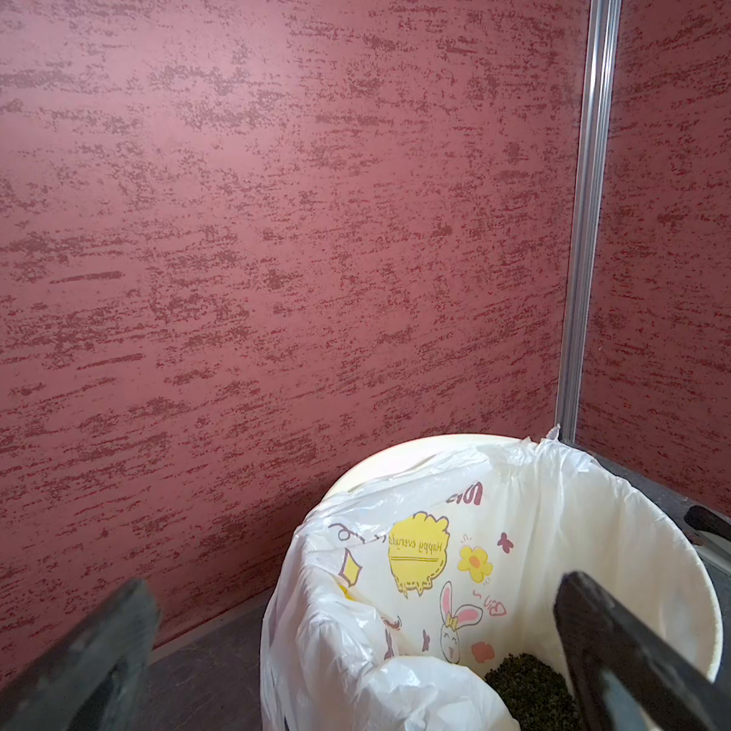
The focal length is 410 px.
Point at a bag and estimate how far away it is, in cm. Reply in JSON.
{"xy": [427, 565], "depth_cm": 39.1}
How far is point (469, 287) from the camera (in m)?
0.70
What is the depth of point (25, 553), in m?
0.46
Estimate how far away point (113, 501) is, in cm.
49.5
